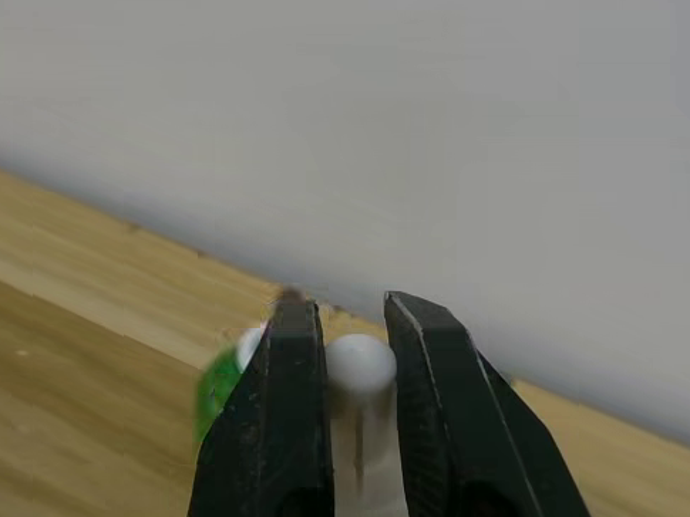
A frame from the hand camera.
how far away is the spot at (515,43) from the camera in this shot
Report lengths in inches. about 6.5in
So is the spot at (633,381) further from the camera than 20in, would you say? no
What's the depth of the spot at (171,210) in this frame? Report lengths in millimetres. about 247mm
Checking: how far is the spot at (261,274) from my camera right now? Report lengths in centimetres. about 25.5cm
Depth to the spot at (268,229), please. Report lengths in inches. about 9.3in
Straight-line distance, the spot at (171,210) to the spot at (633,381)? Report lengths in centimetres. about 20.7cm
